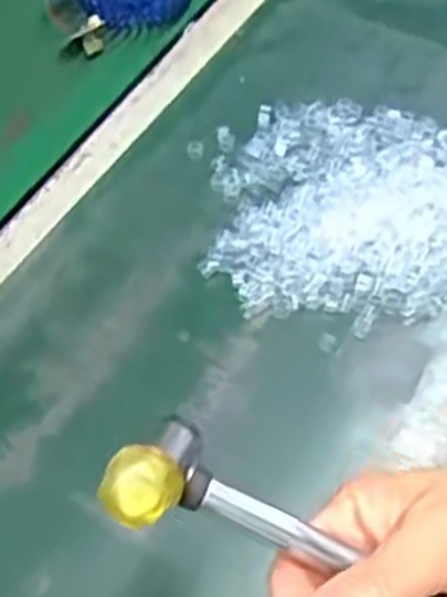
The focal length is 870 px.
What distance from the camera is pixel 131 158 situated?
1.771ft

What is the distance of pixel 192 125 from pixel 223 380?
7.37 inches

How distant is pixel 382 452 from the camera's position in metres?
0.415

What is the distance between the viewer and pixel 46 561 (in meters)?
0.381

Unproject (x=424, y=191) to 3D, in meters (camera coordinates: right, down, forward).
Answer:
(0.110, -0.058, 0.493)

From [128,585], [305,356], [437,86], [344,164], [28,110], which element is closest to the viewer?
[128,585]

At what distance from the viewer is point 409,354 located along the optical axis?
44.9 centimetres

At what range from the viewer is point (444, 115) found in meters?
0.554

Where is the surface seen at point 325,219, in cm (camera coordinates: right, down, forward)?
(5.5, -4.2, 48.3)

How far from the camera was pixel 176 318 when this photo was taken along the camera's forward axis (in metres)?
0.469

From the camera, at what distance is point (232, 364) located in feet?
1.463

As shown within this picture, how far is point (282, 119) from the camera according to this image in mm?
545

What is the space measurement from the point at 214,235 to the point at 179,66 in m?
0.157

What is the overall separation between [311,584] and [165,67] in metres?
0.403

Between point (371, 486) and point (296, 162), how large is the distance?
268 millimetres

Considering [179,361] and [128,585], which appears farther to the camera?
[179,361]

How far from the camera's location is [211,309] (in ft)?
1.539

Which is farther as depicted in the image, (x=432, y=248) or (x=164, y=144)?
(x=164, y=144)

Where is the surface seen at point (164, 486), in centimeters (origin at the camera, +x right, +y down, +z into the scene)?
(-1.8, 5.8, 26.7)

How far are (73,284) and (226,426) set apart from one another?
0.421 ft

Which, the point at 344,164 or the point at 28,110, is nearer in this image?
the point at 344,164

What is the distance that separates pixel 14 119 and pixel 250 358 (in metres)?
0.392

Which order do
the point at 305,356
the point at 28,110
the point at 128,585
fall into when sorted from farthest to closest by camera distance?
1. the point at 28,110
2. the point at 305,356
3. the point at 128,585
